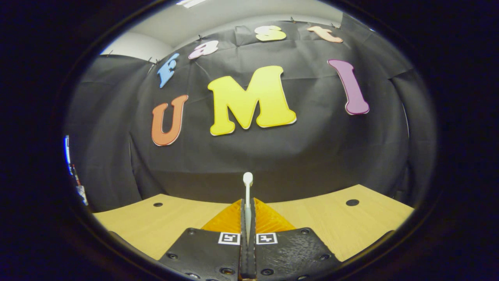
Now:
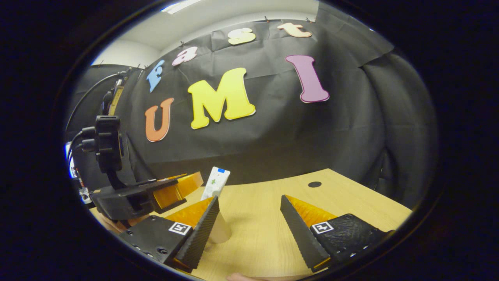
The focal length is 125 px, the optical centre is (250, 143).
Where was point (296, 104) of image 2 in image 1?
[340, 115]
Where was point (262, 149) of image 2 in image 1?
[300, 165]
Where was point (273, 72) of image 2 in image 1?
[314, 76]
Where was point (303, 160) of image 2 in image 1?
[340, 178]
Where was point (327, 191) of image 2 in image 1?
[368, 209]
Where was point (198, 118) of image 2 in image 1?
[220, 122]
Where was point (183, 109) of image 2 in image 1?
[201, 109]
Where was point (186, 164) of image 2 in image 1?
[202, 178]
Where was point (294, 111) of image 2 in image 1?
[339, 122]
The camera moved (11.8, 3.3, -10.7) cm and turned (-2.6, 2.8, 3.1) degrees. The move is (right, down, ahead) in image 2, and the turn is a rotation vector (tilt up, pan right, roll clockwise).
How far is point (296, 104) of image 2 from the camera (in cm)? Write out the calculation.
In image 1: (340, 115)
Lens distortion: too large to triangulate
Estimated depth ≈ 49.2 cm
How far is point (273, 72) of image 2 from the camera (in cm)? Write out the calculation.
In image 1: (314, 76)
Lens distortion: too large to triangulate
Estimated depth ≈ 50.8 cm
